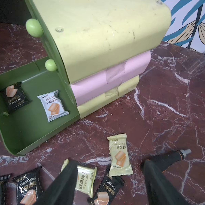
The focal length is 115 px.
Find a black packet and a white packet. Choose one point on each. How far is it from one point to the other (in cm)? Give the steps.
Black packet: at (14, 99), depth ~ 30.3 cm
White packet: at (53, 105), depth ~ 30.8 cm
Offset in the image plane ~ 10.1 cm
Depth offset = 30.8 - 30.3 = 0.5 cm
Distance = sqrt(offset in the image plane**2 + depth offset**2) = sqrt(10.1**2 + 0.5**2) = 10.1 cm
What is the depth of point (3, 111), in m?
0.27
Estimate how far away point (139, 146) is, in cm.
31.8
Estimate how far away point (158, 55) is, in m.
0.50
